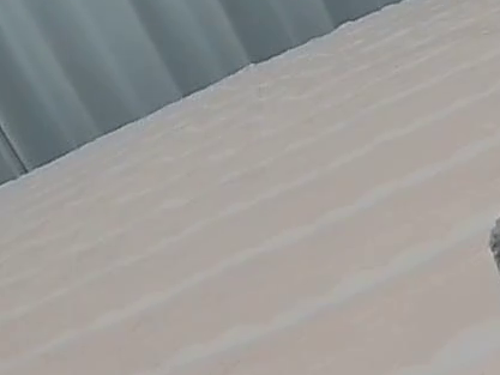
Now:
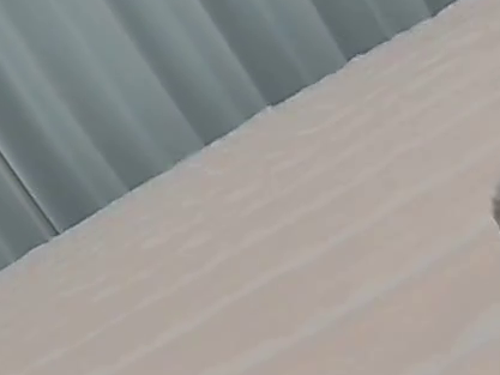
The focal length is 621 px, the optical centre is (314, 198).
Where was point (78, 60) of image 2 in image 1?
out of view
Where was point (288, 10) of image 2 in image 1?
out of view
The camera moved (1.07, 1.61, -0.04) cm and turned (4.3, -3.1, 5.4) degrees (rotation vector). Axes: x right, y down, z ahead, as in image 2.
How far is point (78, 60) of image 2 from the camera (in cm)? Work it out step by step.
Same point in image 1: out of view, so can't triangulate
Estimated depth: about 128.3 cm
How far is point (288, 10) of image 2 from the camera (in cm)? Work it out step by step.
Same point in image 1: out of view, so can't triangulate
Estimated depth: about 124.6 cm
